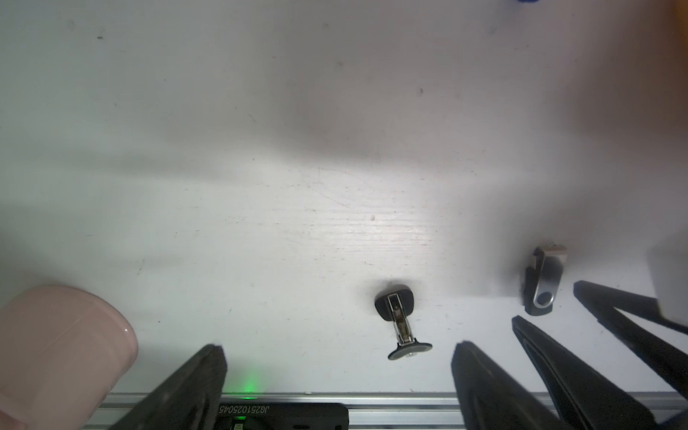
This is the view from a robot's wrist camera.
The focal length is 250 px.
In terms of depth, which comes first from the camera: pixel [221, 113] or pixel [348, 242]?
(A) pixel [348, 242] (B) pixel [221, 113]
B
Measured from the camera, is pixel [407, 60] farther than pixel [372, 296]?
(A) Yes (B) No
B
Is pixel [132, 100] at less than 6 cm from the camera?
(A) No (B) Yes
A
How much distance lies between pixel [132, 100] and pixel [221, 113], point to point?
(A) 8.8 cm (B) 4.7 cm
B
